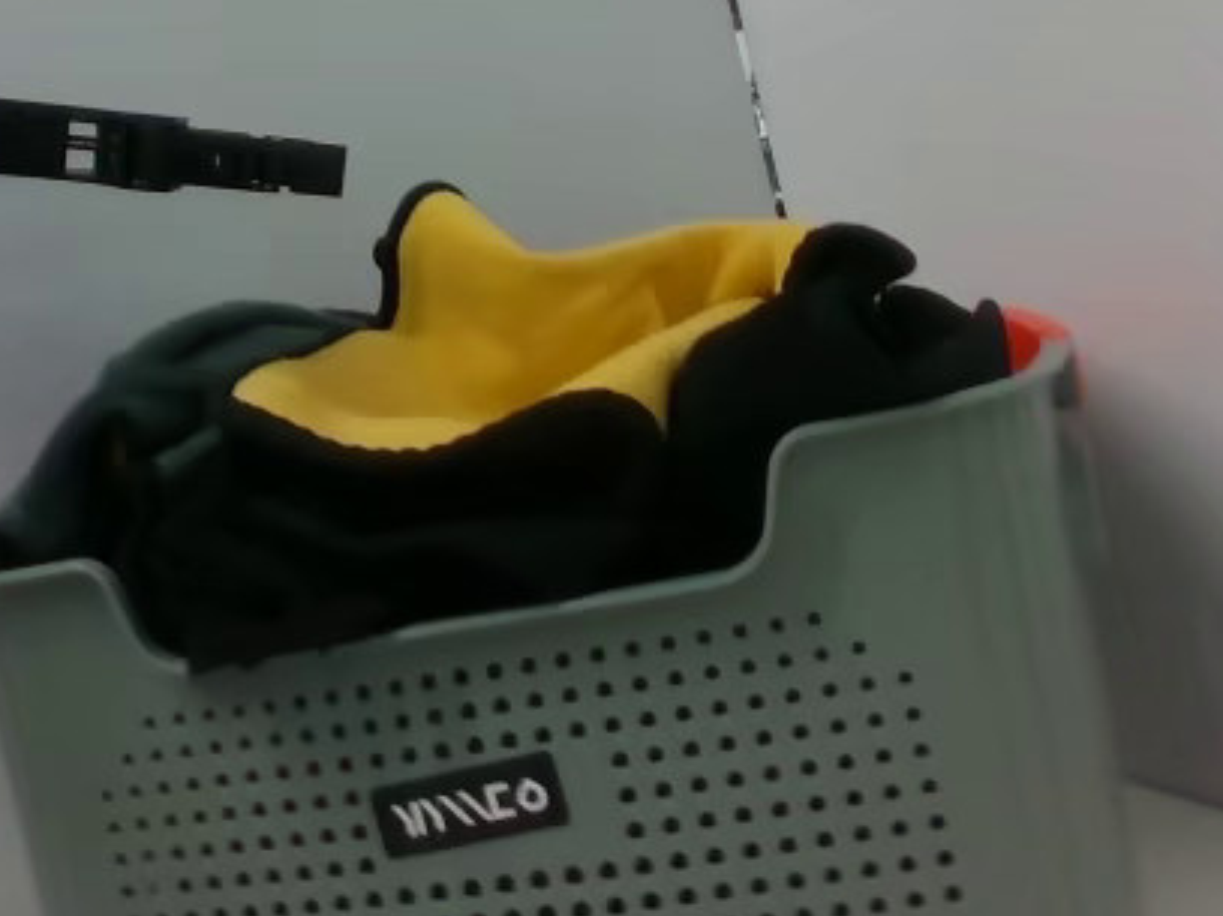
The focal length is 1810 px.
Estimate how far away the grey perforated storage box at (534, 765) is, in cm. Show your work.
Actual size ~ 32.2 cm
Edges: (38, 872), (1092, 646)
Size in the image = sqrt((1092 - 38)**2 + (872 - 646)**2) = 1078 px
Distance from the camera = focal length * actual size / size in the image = 1810 * 32.2 / 1078 = 54.1 cm
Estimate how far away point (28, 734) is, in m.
0.563
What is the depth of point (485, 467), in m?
0.525
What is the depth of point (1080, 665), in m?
0.511
